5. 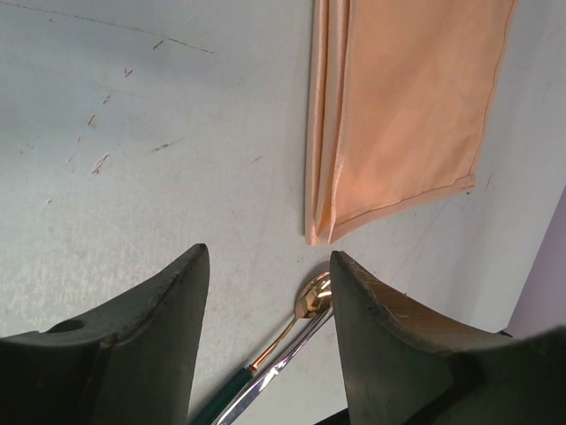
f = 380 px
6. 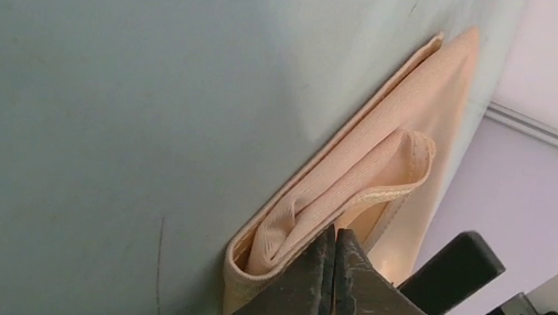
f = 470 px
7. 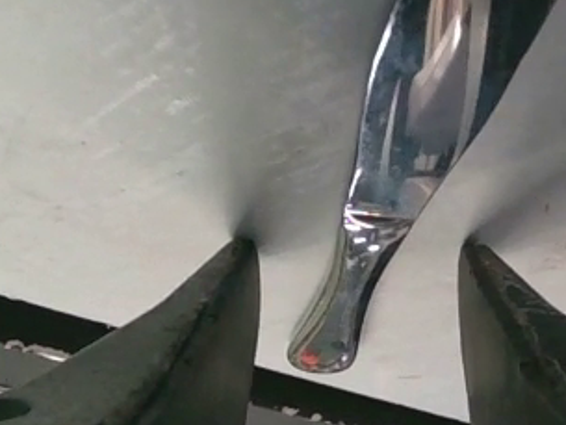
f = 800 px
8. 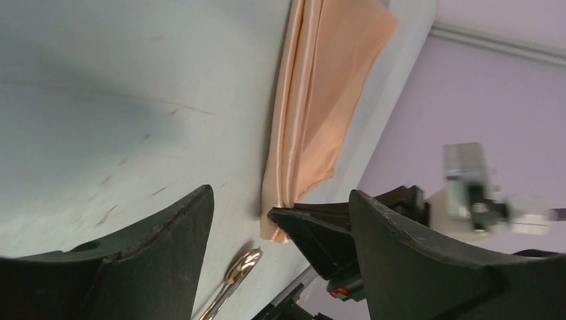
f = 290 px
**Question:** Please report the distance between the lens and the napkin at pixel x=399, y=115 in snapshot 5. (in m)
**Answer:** 0.298

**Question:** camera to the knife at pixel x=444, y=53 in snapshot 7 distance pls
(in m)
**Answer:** 0.089

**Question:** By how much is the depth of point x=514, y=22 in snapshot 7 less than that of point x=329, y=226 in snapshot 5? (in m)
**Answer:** 0.180

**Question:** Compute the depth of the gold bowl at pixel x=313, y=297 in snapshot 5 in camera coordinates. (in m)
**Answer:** 0.298

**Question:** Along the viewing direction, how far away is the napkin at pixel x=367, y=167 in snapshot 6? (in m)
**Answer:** 0.140

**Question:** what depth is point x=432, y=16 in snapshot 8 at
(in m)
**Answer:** 0.671

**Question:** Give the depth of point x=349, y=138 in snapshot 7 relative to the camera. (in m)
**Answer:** 0.112

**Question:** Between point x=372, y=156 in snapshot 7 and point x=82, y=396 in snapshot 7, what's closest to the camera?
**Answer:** point x=82, y=396 in snapshot 7

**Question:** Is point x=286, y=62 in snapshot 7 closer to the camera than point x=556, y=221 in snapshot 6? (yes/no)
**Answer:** Yes.

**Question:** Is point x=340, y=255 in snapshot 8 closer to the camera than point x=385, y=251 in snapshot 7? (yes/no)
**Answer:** No.

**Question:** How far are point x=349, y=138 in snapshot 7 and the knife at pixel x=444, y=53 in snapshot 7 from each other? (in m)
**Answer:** 0.026

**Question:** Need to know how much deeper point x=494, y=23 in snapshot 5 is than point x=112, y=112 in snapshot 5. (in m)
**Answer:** 0.173

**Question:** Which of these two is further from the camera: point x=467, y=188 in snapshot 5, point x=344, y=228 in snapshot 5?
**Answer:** point x=467, y=188 in snapshot 5

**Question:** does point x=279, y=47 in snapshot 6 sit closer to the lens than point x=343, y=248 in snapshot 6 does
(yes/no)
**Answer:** Yes.

